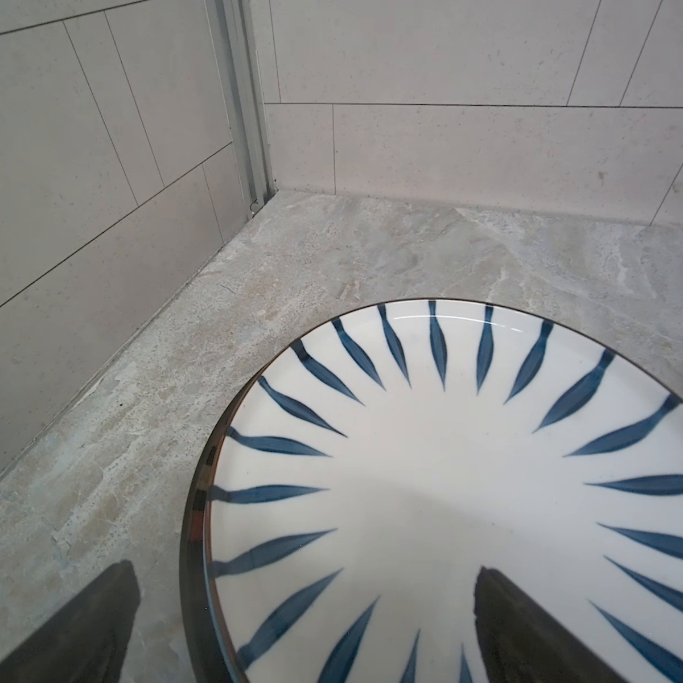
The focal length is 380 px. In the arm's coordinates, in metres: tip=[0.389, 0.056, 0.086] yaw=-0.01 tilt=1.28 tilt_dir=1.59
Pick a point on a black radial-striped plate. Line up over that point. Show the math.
Black radial-striped plate: pixel (445, 439)
Spot straight below the gripper: (314, 640)
Gap right in the picture: about 0.062 m
Gap up in the picture: about 0.071 m
Picture right, in the arm's axes = (cos(yaw), sin(yaw)) = (cos(-0.01), sin(-0.01)) = (1.000, -0.010)
Picture up, in the arm's axes = (-sin(yaw), cos(yaw)) = (0.010, 1.000)
Move = gap right * picture right + gap up * picture up = 0.062 * (1.000, -0.010) + 0.071 * (0.010, 1.000) = (0.063, 0.070) m
New position = tip + move = (0.389, 0.056) + (0.063, 0.070) = (0.452, 0.126) m
Distance to move = sqrt(0.063^2 + 0.070^2) = 0.094 m
Lined up to begin with (within 0.02 m)? 0.094 >= 0.02, so no
